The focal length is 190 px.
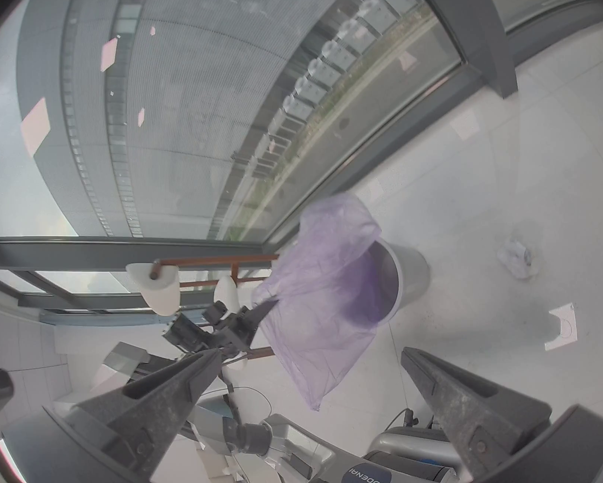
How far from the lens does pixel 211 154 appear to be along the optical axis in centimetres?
59.1

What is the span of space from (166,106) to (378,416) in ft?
4.071

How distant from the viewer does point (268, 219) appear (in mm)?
1041

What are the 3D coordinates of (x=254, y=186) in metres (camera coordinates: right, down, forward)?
(-0.198, -0.229, 0.785)

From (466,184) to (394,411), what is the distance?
2.574ft

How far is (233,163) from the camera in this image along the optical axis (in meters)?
0.652

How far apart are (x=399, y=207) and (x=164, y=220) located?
1029mm

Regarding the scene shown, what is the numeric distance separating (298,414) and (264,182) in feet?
4.524

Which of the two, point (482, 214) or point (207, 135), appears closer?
point (482, 214)

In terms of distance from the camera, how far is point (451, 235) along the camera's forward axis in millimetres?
444

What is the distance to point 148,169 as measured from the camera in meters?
0.563

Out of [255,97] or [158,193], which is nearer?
[255,97]

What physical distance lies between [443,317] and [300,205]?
0.778m

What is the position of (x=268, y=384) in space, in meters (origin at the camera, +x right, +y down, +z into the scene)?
(-0.285, 1.159, 1.328)

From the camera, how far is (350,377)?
0.683m

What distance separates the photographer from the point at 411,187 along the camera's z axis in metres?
0.549

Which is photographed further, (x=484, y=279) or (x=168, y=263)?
(x=168, y=263)

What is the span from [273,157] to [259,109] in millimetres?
191

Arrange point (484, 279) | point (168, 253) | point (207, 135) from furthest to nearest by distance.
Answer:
1. point (168, 253)
2. point (207, 135)
3. point (484, 279)

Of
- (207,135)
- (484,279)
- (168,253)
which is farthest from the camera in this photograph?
(168,253)

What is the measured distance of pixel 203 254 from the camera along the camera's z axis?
3.557 feet

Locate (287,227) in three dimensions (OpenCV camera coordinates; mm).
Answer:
(-74, -77, 1050)

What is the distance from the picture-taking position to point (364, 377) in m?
0.629
